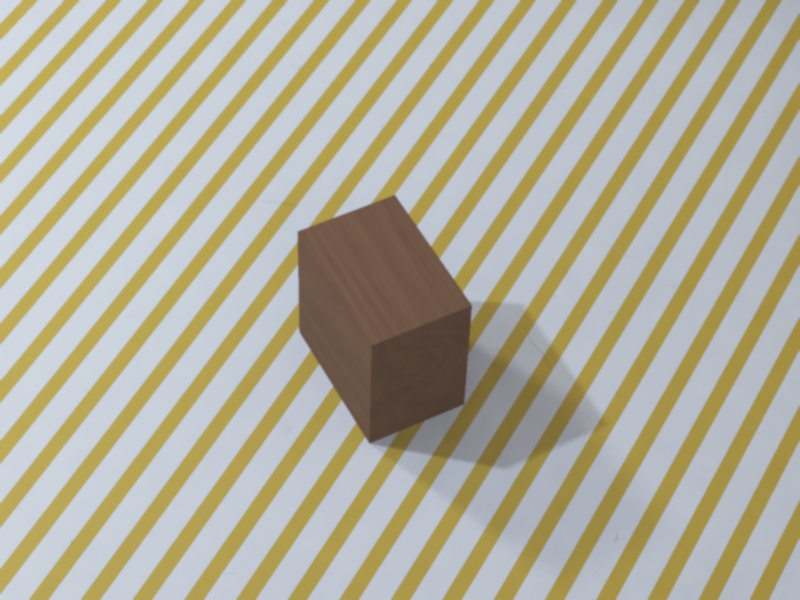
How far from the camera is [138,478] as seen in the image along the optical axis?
0.567 metres

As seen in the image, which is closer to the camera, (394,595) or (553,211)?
(394,595)

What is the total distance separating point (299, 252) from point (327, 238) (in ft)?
0.035

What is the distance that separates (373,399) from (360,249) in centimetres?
3.9

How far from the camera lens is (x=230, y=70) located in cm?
66.3

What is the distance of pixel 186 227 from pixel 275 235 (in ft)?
0.084

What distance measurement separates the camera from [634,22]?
68.0 centimetres

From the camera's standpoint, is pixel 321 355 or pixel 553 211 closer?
pixel 321 355

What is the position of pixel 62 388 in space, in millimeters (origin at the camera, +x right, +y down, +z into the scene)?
(-91, 24, 585)

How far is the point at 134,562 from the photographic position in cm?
55.1

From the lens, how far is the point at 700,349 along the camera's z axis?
599 millimetres

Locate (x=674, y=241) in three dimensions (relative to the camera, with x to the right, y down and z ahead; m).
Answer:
(0.079, -0.017, 0.623)

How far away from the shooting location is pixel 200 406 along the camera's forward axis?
0.582m

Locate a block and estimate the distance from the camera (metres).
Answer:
[383,317], 0.549 metres

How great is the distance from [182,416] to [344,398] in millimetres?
44

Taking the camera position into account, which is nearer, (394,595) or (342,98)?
(394,595)

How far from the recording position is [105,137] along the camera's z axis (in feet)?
2.112

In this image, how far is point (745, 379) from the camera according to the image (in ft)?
1.944
